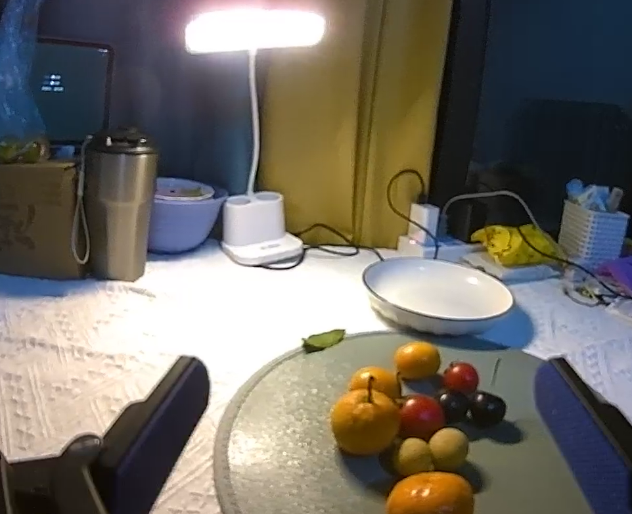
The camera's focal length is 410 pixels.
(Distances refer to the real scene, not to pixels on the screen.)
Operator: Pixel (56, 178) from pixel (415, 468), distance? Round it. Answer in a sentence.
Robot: It's about 17 in.
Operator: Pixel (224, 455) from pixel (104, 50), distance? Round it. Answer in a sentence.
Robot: It's about 23 in.
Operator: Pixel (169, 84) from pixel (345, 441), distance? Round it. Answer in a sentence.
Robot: It's about 22 in.
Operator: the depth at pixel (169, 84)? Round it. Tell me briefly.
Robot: 22 in.
